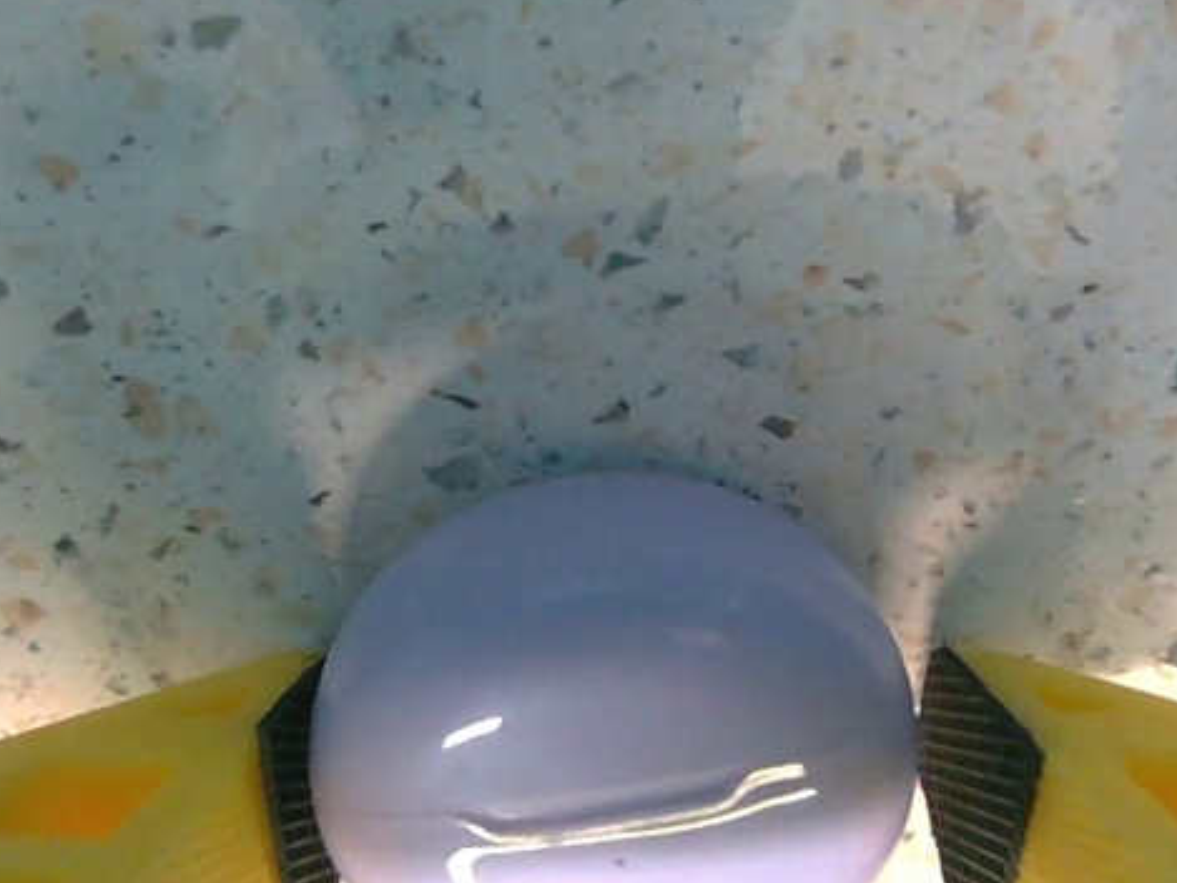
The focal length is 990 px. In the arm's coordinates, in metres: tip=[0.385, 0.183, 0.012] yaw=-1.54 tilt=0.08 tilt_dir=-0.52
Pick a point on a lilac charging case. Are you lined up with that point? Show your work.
Lilac charging case: pixel (613, 716)
Going straight down, the gripper lands at: (640, 700)
Gap right in the picture: about -0.003 m
Gap up in the picture: about 0.013 m
Picture right, in the arm's axes = (cos(yaw), sin(yaw)) = (cos(-1.54), sin(-1.54)) = (0.031, -1.000)
Picture up, in the arm's axes = (-sin(yaw), cos(yaw)) = (1.000, 0.031)
Move = gap right * picture right + gap up * picture up = -0.003 * (0.031, -1.000) + 0.013 * (1.000, 0.031) = (0.013, 0.003) m
Goal = tip + move = (0.385, 0.183) + (0.013, 0.003) = (0.398, 0.186) m
Length of the move = sqrt(0.013^2 + 0.003^2) = 0.013 m
Lined up (within 0.02 m)? 0.013 < 0.02, so yes
